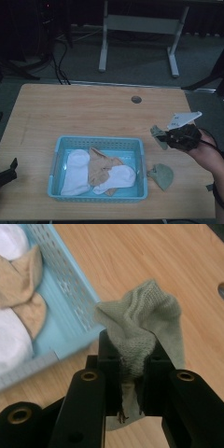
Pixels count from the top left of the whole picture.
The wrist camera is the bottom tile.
Q: Depth-wise, the spot at pixel <51, 353> or the spot at pixel <93, 397>: which comes first?
A: spot at pixel <93, 397>
Q: When you look at this picture and think about how far things are from the camera, which would you say is nearer, the spot at pixel <73, 347> or the spot at pixel <18, 314>?
A: spot at pixel <73, 347>
Q: Tell me the distance between the camera and the spot at pixel <210, 242>. Use inches. Digits only.
A: 16.6
Q: Depth reading at the spot at pixel <117, 296> in inches? Digits only.
A: 12.6
